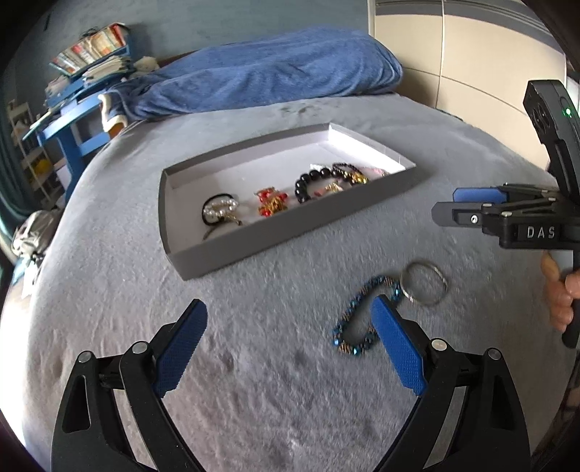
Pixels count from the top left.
Depth of the bed located at (253, 399) from the viewer in m? Leave out the unit. 0.113
Which of these is closer to the viewer: pixel (328, 131) or pixel (347, 339)? pixel (347, 339)
